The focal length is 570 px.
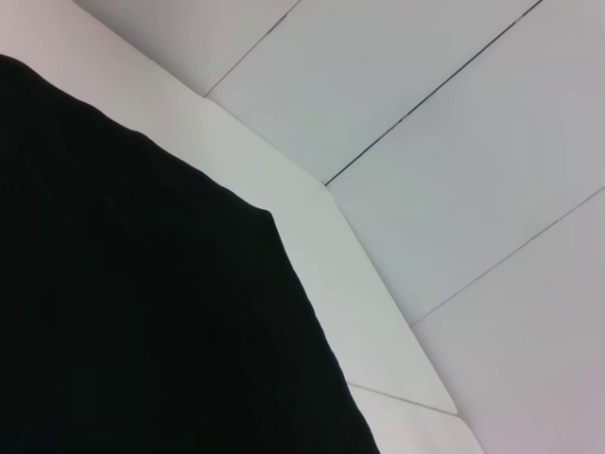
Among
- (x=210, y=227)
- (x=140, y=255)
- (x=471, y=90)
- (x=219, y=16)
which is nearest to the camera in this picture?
(x=140, y=255)

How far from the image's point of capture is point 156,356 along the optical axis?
0.443m

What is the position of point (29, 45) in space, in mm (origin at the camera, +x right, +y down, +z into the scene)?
(-284, -197, 620)

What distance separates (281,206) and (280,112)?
0.249 meters

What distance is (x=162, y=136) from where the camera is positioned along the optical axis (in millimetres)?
744

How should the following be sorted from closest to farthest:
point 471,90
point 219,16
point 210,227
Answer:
point 210,227 < point 219,16 < point 471,90

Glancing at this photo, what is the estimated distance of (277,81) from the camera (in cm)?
105.7

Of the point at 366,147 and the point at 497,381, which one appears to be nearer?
the point at 497,381

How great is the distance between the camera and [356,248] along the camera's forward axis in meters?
1.153

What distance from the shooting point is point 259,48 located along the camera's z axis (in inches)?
39.16

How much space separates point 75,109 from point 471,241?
727 mm

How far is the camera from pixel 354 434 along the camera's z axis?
605 millimetres

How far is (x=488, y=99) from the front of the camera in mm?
1122

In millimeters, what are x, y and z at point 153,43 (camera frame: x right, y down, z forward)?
(-224, -293, 911)

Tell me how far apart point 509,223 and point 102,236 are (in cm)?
75.6

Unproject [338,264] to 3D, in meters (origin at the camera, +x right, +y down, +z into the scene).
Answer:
(0.074, 0.058, 0.989)

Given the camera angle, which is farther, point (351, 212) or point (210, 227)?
point (351, 212)

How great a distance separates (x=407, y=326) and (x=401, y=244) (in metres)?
0.171

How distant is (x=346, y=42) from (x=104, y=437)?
87.0cm

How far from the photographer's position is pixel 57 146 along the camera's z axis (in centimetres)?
52.8

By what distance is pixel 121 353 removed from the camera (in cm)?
41.4

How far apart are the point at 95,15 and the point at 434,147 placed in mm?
670

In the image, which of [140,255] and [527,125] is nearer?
[140,255]
